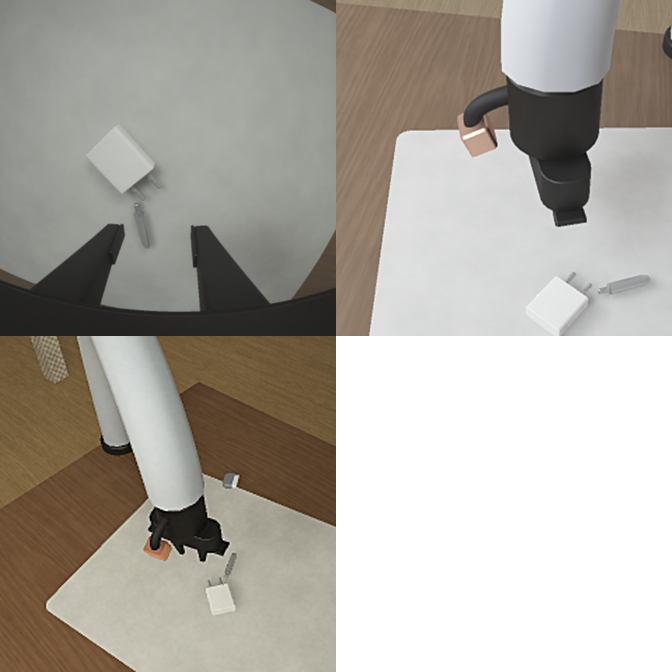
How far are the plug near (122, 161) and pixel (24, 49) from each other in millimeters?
147 mm

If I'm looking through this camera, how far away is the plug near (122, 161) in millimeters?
171 mm

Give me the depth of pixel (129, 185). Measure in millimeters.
178 mm

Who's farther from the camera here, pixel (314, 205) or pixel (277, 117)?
pixel (314, 205)

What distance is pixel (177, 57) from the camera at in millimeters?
152 mm

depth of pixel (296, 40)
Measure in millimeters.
136 mm

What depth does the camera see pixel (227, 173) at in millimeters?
184 mm

